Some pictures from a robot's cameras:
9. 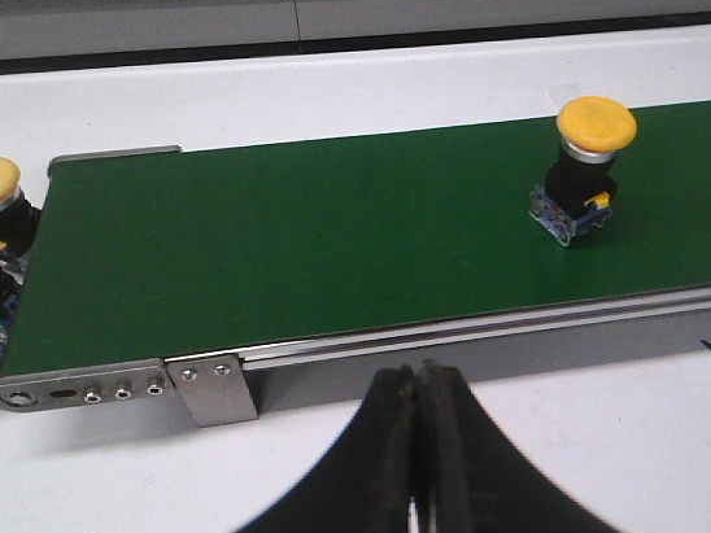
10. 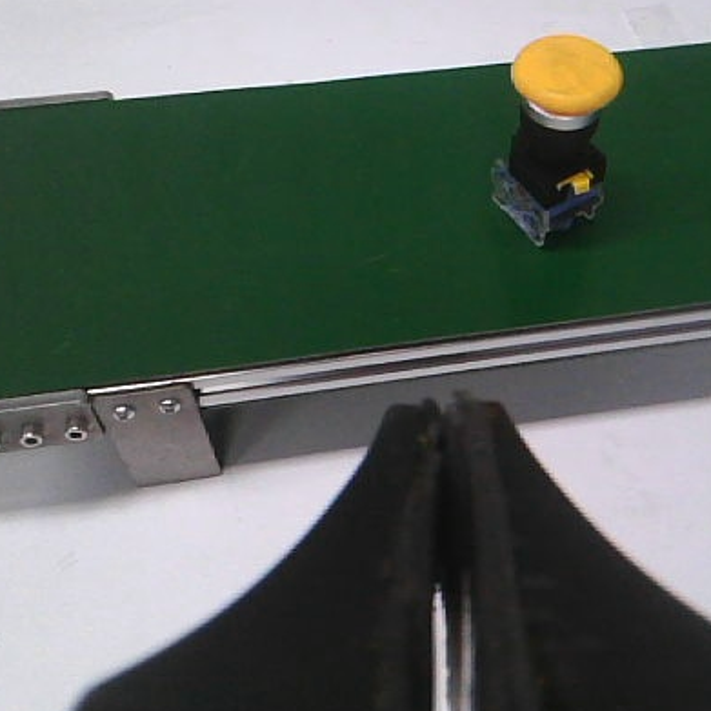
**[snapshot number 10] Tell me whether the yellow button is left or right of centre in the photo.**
right

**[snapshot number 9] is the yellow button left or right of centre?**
right

